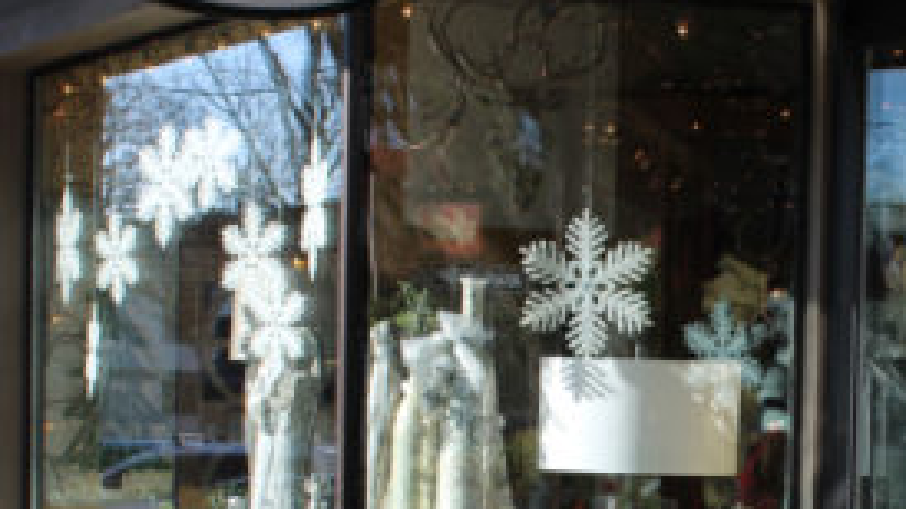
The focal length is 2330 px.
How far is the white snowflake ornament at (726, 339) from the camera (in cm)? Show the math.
Edges: (683, 332), (759, 362)
Real span ≈ 23.5 cm
Apparent span = sqrt((759 - 683)^2 + (362 - 332)^2) = 82 px
Distance = focal length * real span / apparent span = 2330 * 23.5 / 82 = 667.7 cm
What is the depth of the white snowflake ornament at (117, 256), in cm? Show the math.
Edges: (114, 212), (116, 300)
Real span ≈ 30.6 cm
Apparent span = sqrt((116 - 114)^2 + (300 - 212)^2) = 88 px
Distance = focal length * real span / apparent span = 2330 * 30.6 / 88 = 810.2 cm
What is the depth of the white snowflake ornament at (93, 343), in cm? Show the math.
Edges: (96, 302), (90, 395)
Real span ≈ 33.1 cm
Apparent span = sqrt((96 - 90)^2 + (395 - 302)^2) = 93 px
Distance = focal length * real span / apparent span = 2330 * 33.1 / 93 = 829.3 cm
